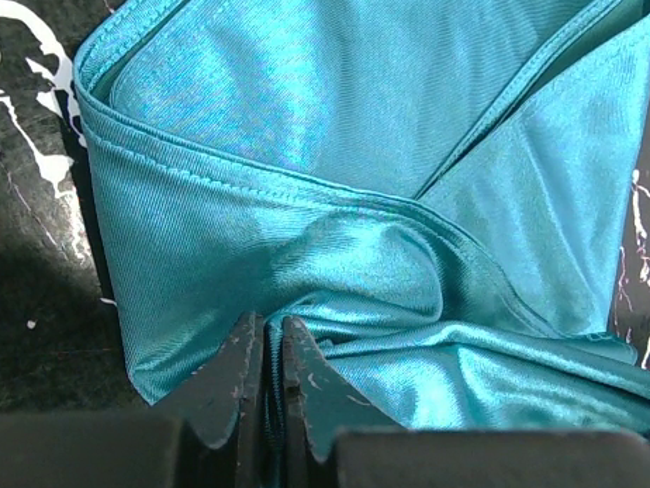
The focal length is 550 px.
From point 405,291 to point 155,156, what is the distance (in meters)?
0.091

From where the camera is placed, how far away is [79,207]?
0.133m

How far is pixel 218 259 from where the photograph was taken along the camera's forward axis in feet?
0.481

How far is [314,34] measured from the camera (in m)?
0.165

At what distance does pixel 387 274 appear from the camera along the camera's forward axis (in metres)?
0.176

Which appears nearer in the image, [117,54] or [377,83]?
[117,54]

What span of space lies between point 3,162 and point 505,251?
0.559 ft

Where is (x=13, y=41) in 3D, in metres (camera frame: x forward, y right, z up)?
(0.122, -0.072, 0.047)

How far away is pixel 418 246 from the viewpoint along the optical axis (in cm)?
18.3

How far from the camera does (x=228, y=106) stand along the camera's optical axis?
15.3cm

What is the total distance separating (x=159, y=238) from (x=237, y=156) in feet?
0.094

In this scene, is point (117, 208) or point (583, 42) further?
point (583, 42)

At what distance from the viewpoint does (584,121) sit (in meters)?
0.211

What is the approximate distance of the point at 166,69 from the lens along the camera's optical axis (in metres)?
0.142

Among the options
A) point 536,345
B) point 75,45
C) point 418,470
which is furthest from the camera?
point 536,345

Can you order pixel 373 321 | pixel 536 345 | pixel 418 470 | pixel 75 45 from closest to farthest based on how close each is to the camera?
pixel 418 470 → pixel 75 45 → pixel 373 321 → pixel 536 345

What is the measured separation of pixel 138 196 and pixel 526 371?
0.448 feet

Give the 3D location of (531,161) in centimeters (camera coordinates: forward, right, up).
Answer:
(20.7, 7.5, 3.0)

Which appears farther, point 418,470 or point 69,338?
point 69,338

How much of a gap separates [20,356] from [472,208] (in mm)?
151

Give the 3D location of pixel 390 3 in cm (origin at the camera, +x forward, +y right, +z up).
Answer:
(17.9, 2.1, 7.7)

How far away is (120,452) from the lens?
1.43 inches
